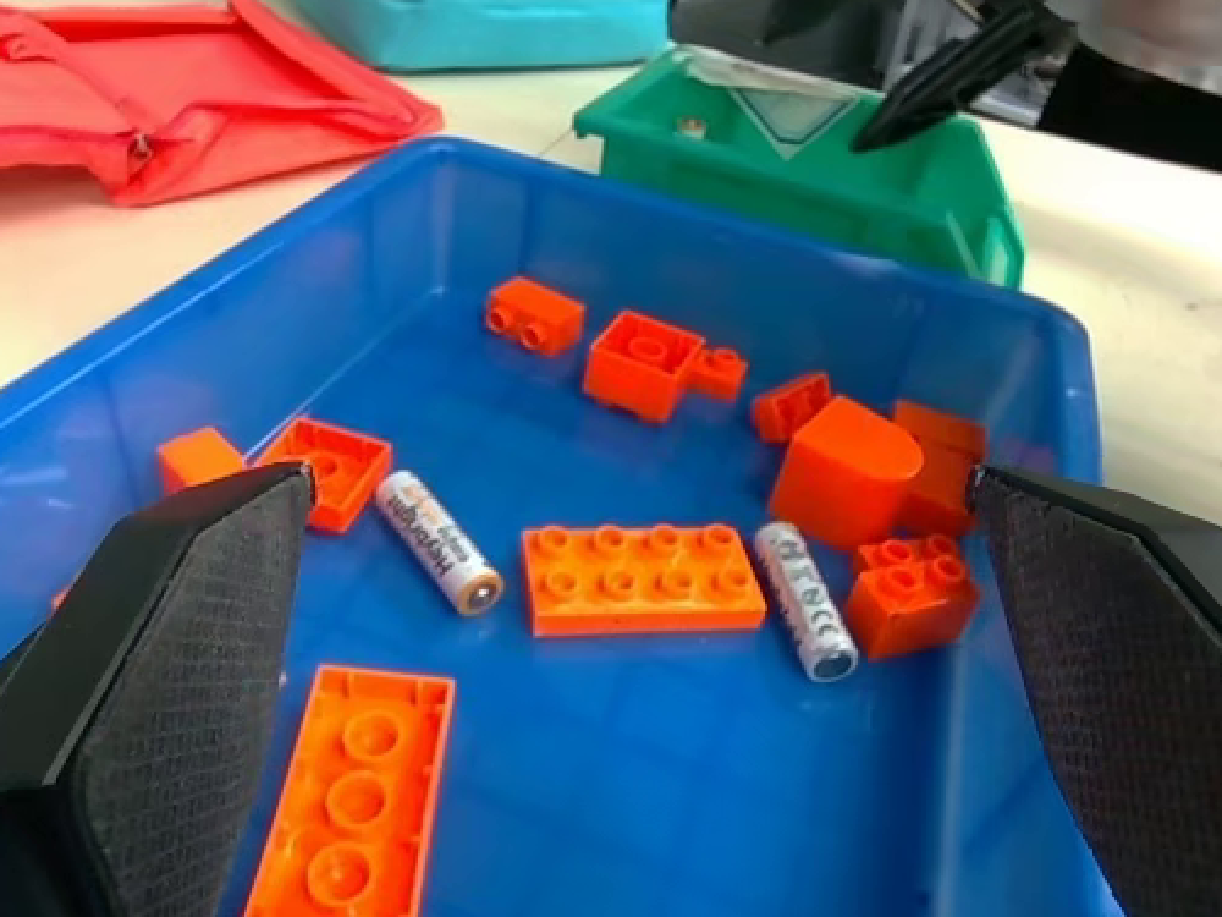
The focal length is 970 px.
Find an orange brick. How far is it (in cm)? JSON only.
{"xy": [340, 876], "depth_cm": 17.9}
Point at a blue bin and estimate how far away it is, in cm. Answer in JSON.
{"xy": [661, 803], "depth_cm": 20.9}
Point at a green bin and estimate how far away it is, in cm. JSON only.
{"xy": [692, 155], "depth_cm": 33.4}
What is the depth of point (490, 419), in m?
0.309
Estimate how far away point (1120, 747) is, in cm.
7.3
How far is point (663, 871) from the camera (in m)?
0.196
